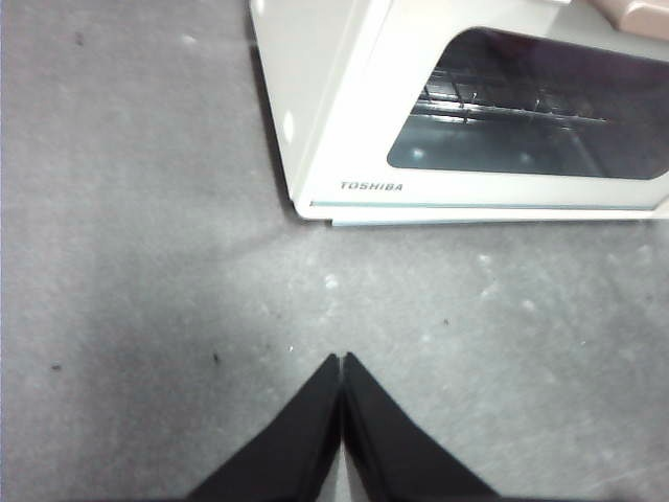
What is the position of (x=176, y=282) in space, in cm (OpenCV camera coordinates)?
(-9.4, 1.8, 26.8)

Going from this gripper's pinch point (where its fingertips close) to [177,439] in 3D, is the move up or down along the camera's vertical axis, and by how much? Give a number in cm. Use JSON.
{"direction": "down", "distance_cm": 5.9}

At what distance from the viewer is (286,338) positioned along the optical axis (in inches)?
10.60

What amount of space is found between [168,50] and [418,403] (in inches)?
12.57

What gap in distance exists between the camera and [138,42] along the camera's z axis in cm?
36.8

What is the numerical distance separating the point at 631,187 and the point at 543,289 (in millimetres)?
100

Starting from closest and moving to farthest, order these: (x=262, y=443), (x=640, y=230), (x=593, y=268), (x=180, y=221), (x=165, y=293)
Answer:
(x=262, y=443), (x=165, y=293), (x=180, y=221), (x=593, y=268), (x=640, y=230)

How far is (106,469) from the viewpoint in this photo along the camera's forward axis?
21.0 centimetres

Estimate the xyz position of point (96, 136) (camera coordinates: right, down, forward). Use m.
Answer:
(-0.158, -0.074, 0.307)

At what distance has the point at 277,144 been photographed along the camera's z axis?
0.35 m

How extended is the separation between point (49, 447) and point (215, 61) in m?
0.30

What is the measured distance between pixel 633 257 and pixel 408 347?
244 mm

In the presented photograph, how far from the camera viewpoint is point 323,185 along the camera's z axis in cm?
27.2

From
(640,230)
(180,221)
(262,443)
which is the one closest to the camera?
(262,443)

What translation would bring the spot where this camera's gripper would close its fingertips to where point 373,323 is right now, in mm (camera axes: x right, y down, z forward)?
(18, 15, 169)

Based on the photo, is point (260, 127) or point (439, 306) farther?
point (260, 127)

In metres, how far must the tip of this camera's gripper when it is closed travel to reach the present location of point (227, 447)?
0.14

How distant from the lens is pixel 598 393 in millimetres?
315

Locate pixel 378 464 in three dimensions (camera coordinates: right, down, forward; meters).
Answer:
(0.006, 0.032, 0.072)

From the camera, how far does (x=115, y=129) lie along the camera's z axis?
12.39 inches

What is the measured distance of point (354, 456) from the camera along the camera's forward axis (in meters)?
0.10

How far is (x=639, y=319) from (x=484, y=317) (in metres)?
0.14

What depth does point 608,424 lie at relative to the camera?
0.995 feet

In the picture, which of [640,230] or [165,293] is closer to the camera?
[165,293]

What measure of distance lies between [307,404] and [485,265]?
27.9cm

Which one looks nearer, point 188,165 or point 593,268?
point 188,165

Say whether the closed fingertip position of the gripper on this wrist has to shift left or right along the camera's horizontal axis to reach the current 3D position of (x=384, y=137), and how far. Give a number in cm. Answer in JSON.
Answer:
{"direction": "right", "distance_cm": 2.1}
